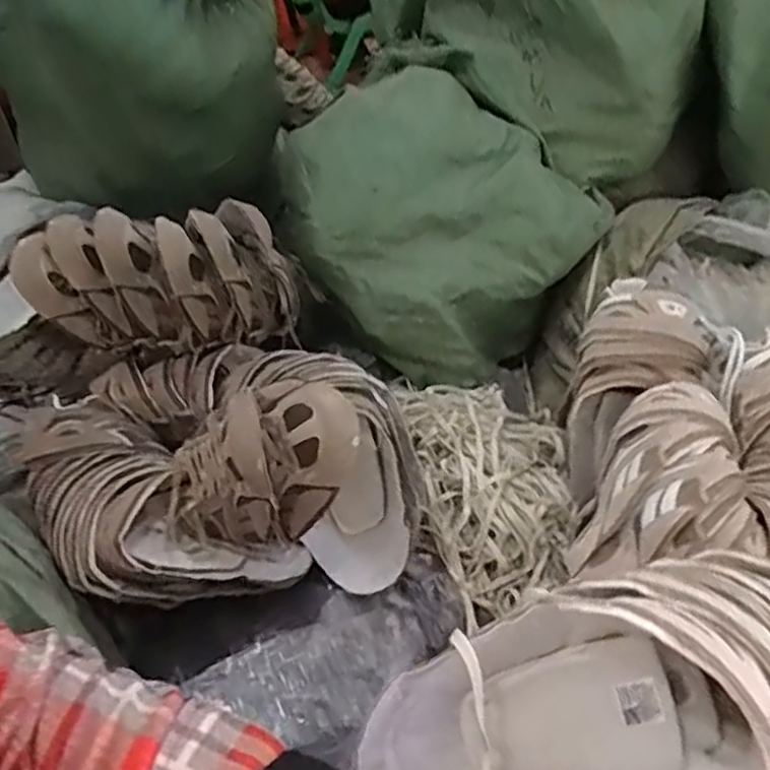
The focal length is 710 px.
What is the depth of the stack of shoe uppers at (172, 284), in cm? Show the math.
Edge pixels: (14, 286), (289, 266)
Physical size ≈ 36.4 cm
Size in pixels = √((289 − 14)² + (286 − 266)²) = 276 px
Depth = focal length × physical size / size in pixels = 710 × 36.4 / 276 = 93.6 cm
